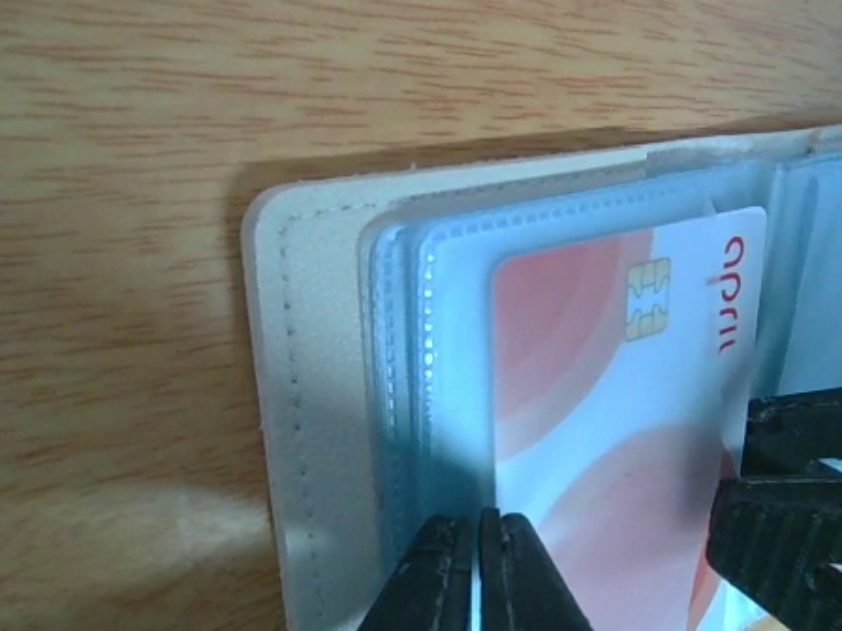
The card at (624, 329) lies roughly 0.04 meters from the fingertips.
